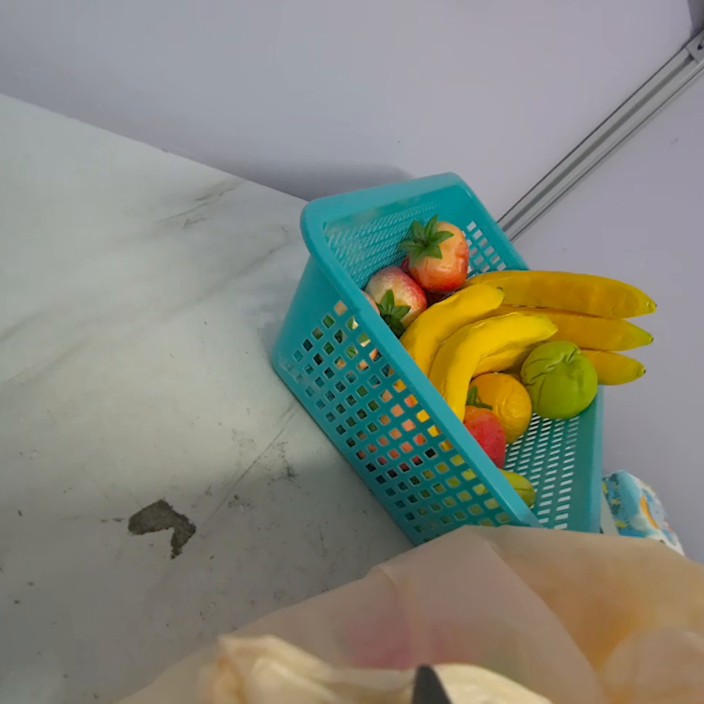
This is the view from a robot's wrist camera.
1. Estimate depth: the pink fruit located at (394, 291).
It's roughly 42.8 cm from the lens.
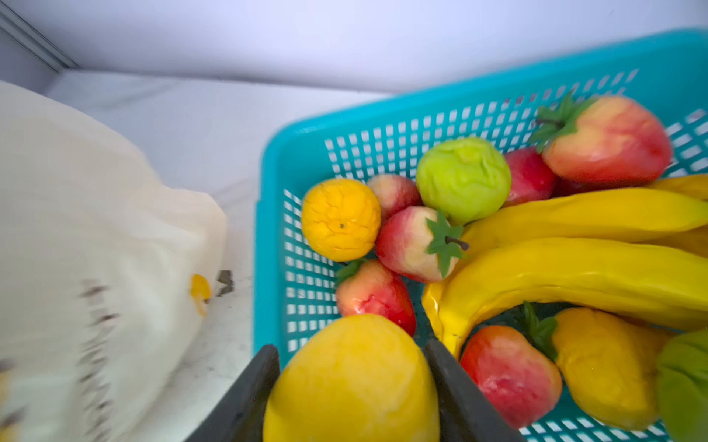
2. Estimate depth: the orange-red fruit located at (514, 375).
It's roughly 16.4 cm from the lens.
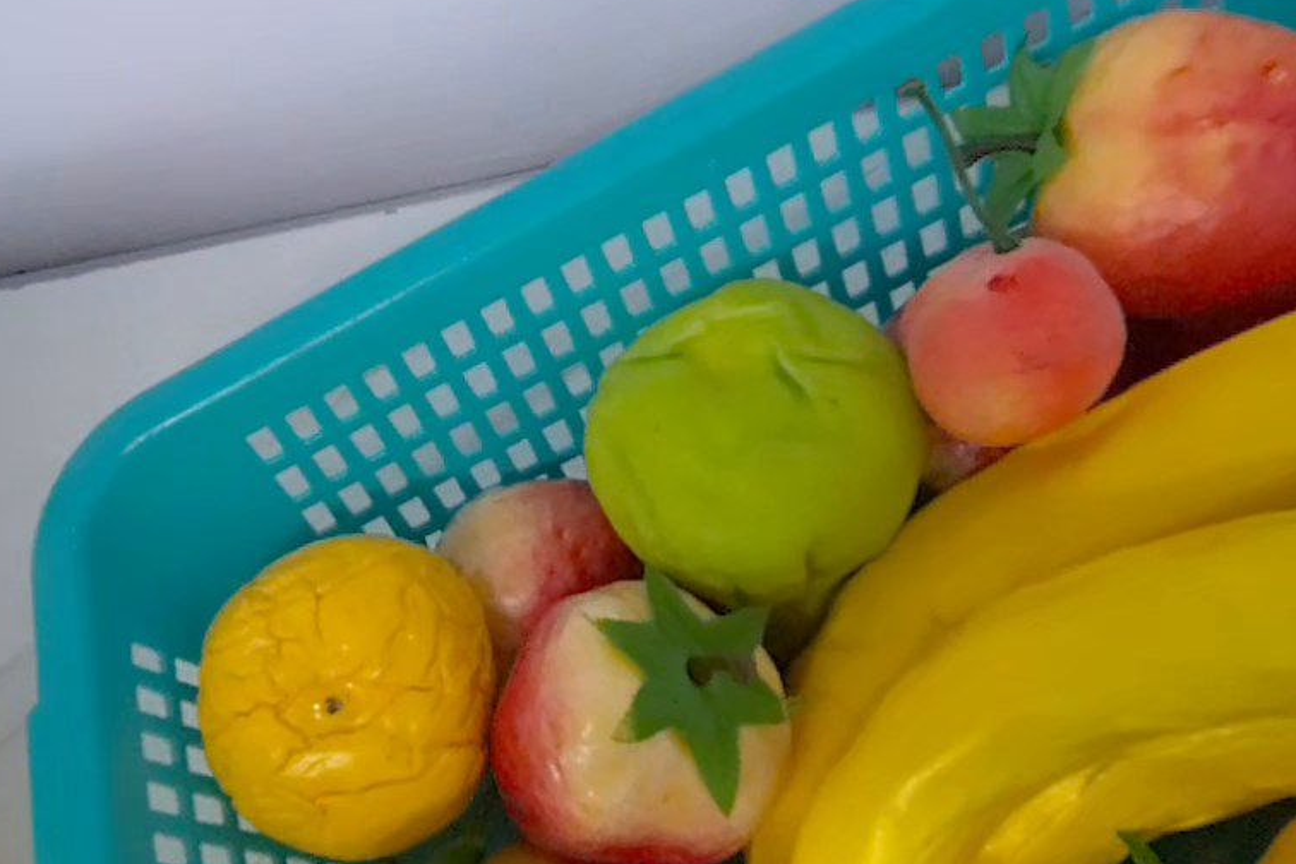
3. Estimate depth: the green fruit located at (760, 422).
It's roughly 23.8 cm from the lens.
